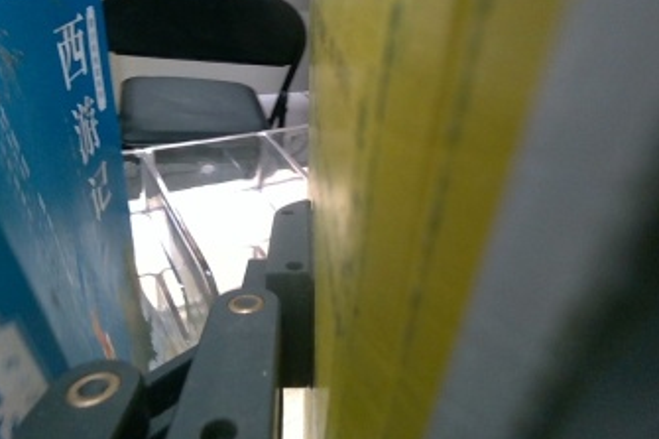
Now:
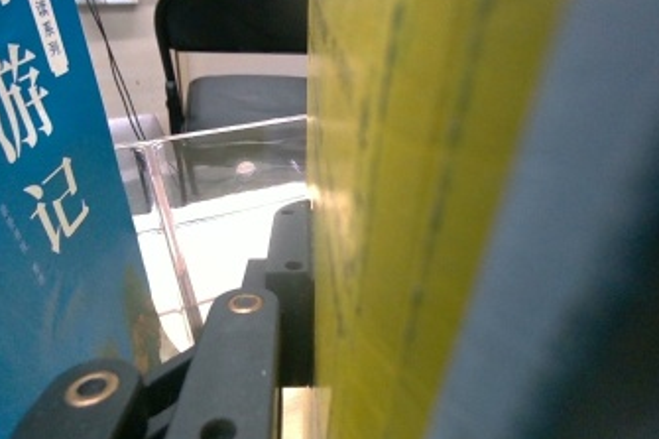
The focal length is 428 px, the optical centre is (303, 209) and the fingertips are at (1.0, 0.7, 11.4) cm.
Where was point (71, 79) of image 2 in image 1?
[106, 112]
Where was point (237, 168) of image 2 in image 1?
[200, 165]
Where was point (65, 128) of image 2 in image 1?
[104, 143]
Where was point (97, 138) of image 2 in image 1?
[115, 148]
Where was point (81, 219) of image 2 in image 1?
[107, 201]
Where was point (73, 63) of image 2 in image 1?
[107, 102]
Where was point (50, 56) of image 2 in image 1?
[98, 99]
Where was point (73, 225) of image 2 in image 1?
[104, 204]
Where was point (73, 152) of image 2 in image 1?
[107, 157]
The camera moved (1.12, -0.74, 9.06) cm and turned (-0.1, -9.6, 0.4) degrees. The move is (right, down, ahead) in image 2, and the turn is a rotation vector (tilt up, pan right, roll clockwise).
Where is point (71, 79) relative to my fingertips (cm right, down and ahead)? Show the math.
Match in image 1: (106, 112)
Lens distortion: small
Without the rotation = (106, 112) rotated by (0.1, 9.6, -0.4) degrees = (187, 118)
Shift in x = 187 − 71 = 116 px
Pixels from centre = 187 − 303 = -116 px
Depth = (focal length × move right − pixels from centre × move ahead) / shift = (428 × 1.12 − (-116) × 9.06) / 116 = (479.36 − (-1050.96)) / 116 = 1530.32 / 116 = 13.2 cm
Right of the camera = (x − centre x) × depth / focal length = (71 − 303) × 13.2 / 428 = -7.2 cm
Down from the camera = (y − centre y) × depth / focal length = (79 − 209) × 13.2 / 428 = -4.0 cm
Offset = (right, down, depth) − fingertips = (-7.2, -4.0, 13.2) − (1.0, 0.7, 11.4) = (-8.2, -4.7, 1.8) cm
Between the fingers? no
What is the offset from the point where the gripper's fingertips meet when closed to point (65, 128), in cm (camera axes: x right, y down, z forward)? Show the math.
Match in image 1: (104, 143)
Lens distortion: small
Without the rotation = (104, 143) rotated by (0.1, 9.6, -0.4) degrees = (185, 147)
Shift in x = 185 − 65 = 120 px
Pixels from centre = 185 − 303 = -118 px
Depth = (focal length × move right − pixels from centre × move ahead) / shift = (428 × 1.12 − (-118) × 9.06) / 120 = (479.36 − (-1069.08)) / 120 = 1548.44 / 120 = 12.9 cm
Right of the camera = (x − centre x) × depth / focal length = (65 − 303) × 12.9 / 428 = -7.2 cm
Down from the camera = (y − centre y) × depth / focal length = (128 − 209) × 12.9 / 428 = -2.4 cm
Offset = (right, down, depth) − fingertips = (-7.2, -2.4, 12.9) − (1.0, 0.7, 11.4) = (-8.2, -3.1, 1.5) cm
Between the fingers? no
